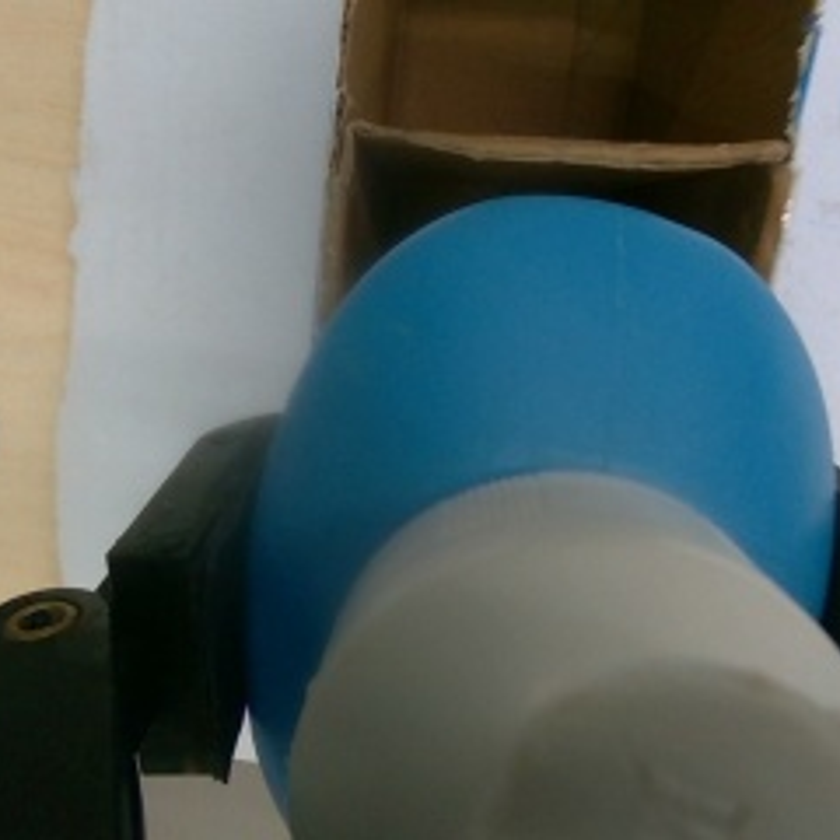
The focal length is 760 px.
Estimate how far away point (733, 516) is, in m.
0.07
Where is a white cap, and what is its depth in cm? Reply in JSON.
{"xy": [579, 687], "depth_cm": 4.5}
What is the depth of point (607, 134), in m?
0.31
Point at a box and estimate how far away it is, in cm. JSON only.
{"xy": [621, 99], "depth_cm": 30.9}
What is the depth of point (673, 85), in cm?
25.1
